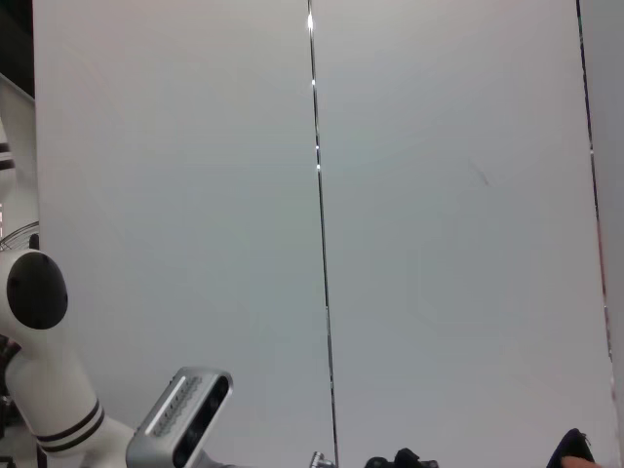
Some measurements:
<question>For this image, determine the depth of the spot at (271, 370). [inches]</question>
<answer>30</answer>
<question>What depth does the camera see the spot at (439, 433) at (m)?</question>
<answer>0.78</answer>
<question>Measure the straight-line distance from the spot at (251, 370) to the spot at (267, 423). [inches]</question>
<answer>3</answer>
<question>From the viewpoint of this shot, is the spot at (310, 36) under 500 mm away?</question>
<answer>no</answer>
